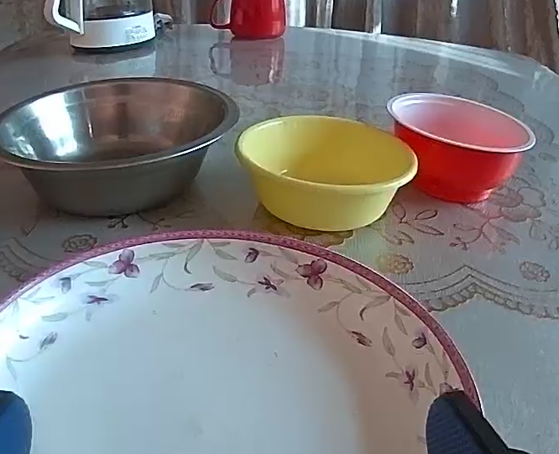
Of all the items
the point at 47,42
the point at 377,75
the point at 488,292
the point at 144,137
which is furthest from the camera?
the point at 47,42

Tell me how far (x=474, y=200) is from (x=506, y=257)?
66mm

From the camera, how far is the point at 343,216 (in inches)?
11.79

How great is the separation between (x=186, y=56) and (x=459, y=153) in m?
0.464

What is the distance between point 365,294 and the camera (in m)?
0.234

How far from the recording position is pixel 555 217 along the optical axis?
35.8cm

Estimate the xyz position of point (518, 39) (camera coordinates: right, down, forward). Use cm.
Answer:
(85.9, -66.3, 161.2)

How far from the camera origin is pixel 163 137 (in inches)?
14.52

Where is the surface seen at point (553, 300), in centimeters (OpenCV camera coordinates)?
(16.2, 4.1, 27.1)

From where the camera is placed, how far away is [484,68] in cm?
74.0

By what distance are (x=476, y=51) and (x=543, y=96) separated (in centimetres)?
24.8

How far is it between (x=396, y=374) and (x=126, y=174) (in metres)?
0.176

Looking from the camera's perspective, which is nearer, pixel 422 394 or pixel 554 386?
pixel 422 394

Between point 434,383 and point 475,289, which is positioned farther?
point 475,289

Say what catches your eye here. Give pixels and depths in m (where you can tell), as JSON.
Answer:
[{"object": "white kettle", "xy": [109, 3], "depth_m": 0.672}, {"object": "steel bowl", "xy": [109, 142], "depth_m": 0.371}, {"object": "yellow bowl", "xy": [323, 171]}, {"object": "red mug", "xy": [256, 7], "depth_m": 0.746}, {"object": "red bowl", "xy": [462, 146], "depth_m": 0.320}]

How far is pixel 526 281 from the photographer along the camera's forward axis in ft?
0.938

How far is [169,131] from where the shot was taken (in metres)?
0.368

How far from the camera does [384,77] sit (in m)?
0.635
